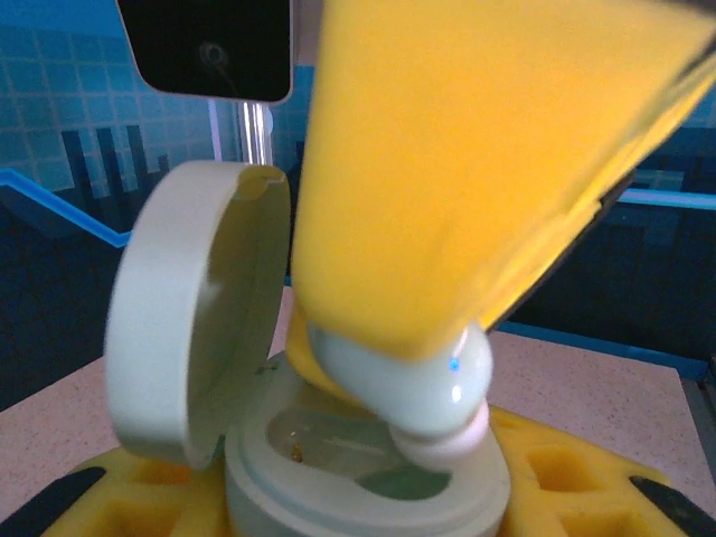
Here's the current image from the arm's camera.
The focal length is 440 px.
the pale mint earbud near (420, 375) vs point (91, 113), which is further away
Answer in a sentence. Looking at the pale mint earbud near (420, 375) and point (91, 113), the one further back is point (91, 113).
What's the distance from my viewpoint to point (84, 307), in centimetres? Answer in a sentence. Measured from the camera, point (84, 307) is 56.4 cm away.
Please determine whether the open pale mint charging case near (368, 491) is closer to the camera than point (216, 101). yes
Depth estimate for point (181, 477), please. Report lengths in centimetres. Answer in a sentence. Point (181, 477) lies at roughly 6.2 cm from the camera.
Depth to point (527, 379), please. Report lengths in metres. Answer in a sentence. Point (527, 379) is at a depth of 0.537 m.
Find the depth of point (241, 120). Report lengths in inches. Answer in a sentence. The camera sees point (241, 120) at a depth of 29.5 in.
